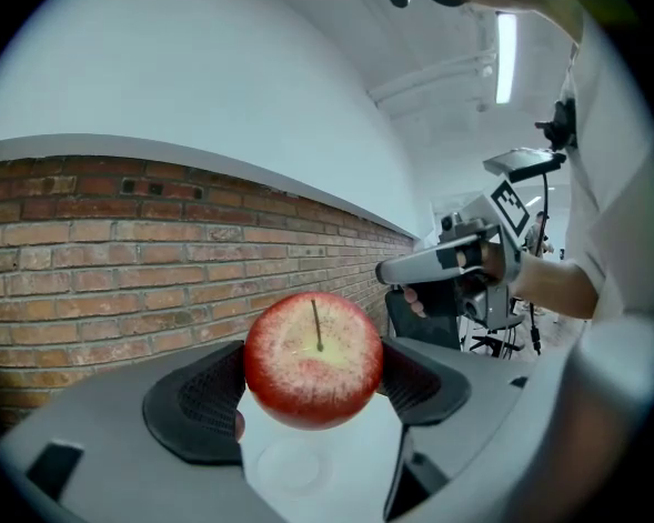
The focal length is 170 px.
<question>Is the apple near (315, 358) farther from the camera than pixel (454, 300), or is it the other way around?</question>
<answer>pixel (454, 300)</answer>
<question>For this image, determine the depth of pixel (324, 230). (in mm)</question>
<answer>804</answer>
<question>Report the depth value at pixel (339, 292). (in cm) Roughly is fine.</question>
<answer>88</answer>
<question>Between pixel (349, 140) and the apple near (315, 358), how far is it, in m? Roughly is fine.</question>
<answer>1.02</answer>
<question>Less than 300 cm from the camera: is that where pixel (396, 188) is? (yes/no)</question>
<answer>Yes.</answer>
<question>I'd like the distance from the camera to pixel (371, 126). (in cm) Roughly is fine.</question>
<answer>113</answer>
